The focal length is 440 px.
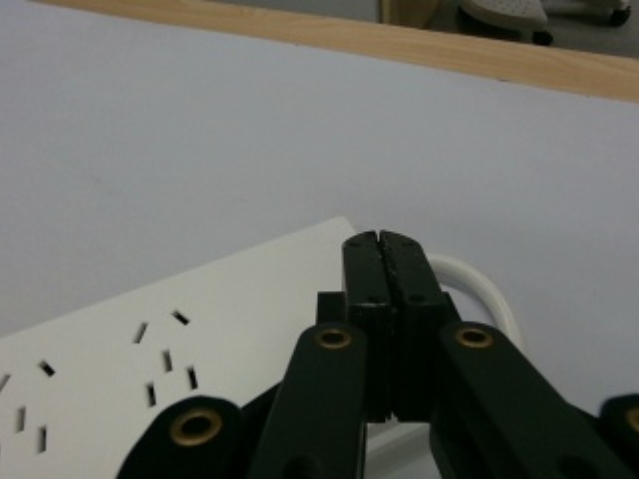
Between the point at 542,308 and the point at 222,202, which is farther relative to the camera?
the point at 222,202

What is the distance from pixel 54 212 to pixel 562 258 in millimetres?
244

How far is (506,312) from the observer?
0.510 ft

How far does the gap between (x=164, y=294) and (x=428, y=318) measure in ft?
0.360

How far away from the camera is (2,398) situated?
0.136 m

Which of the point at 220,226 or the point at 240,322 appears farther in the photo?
the point at 220,226

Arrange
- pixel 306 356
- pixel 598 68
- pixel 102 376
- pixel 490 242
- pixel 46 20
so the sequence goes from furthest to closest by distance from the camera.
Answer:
pixel 46 20, pixel 598 68, pixel 490 242, pixel 102 376, pixel 306 356

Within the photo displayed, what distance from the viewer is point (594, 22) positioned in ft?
5.047

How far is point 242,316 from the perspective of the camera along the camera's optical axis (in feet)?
0.478

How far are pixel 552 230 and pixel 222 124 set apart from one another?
0.192m

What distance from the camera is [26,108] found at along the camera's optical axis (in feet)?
1.001

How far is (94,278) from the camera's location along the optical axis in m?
0.196

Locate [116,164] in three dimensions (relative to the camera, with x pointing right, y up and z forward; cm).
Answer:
(-11.5, 4.3, 25.1)

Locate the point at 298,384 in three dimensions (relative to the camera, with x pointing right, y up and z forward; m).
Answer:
(-0.003, -0.020, 0.061)

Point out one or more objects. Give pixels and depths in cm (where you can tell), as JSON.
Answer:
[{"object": "strip", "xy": [118, 368], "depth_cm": 13.8}, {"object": "white cable", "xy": [476, 286]}]

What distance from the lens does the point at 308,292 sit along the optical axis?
0.148 m

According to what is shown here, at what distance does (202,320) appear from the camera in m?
0.146

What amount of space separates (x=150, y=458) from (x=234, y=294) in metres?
0.101
